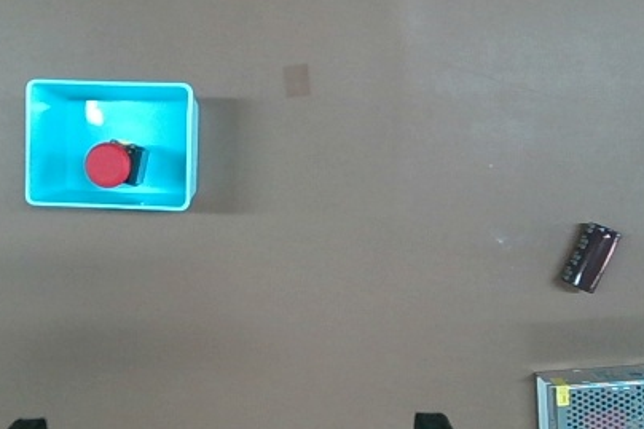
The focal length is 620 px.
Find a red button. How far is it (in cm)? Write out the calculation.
Pixel: (107, 161)
Opposite edges: (85, 165), (131, 165)
Span in pixels = 131 - 85 = 46 px
Actual span ≈ 3.9 cm
Depth = focal length * actual span / span in pixels = 620 * 3.9 / 46 = 52.6 cm
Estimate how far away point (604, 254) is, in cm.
55.8
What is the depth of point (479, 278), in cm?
58.8
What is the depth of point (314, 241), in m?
0.593
